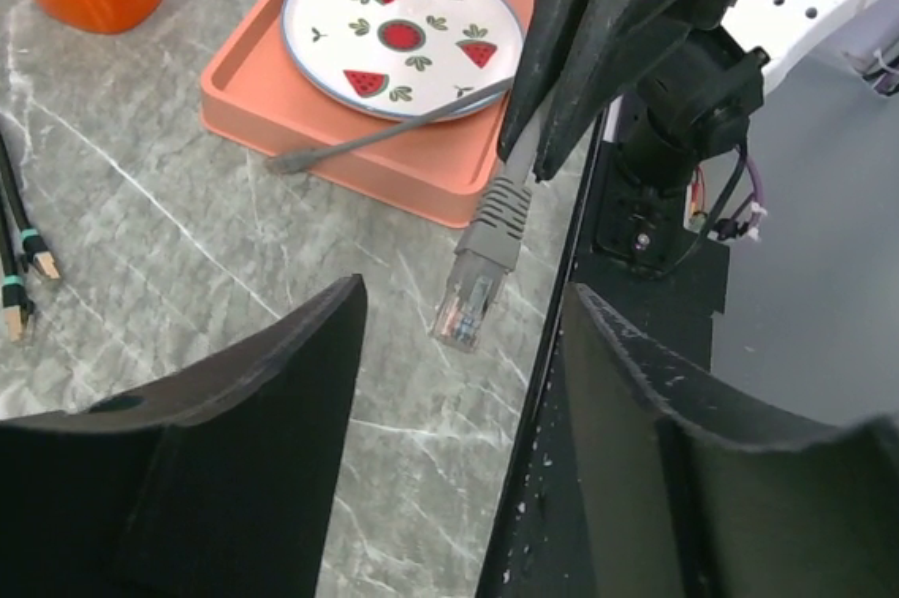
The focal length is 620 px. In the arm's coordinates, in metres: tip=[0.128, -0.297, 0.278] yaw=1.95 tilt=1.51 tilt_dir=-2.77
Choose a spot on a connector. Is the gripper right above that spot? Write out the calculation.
Connector: pixel (486, 250)
Where the gripper would land: (462, 295)
Offset right in the image ≈ 0.004 m
Offset up in the image ≈ 0.006 m
Image right, in the arm's axes = (cos(yaw), sin(yaw)) = (cos(1.95), sin(1.95)) = (-0.370, 0.929)
Image up, in the arm's axes = (-sin(yaw), cos(yaw)) = (-0.929, -0.370)
Move = offset right * image right + offset up * image up = 0.004 * (-0.370, 0.929) + 0.006 * (-0.929, -0.370) = (-0.007, 0.001) m
Goal = tip + move = (0.128, -0.297) + (-0.007, 0.001) = (0.121, -0.296) m
Length of the move = sqrt((-0.007)^2 + 0.001^2) = 0.007 m
Lined up (within 0.02 m)? 0.007 < 0.02, so yes
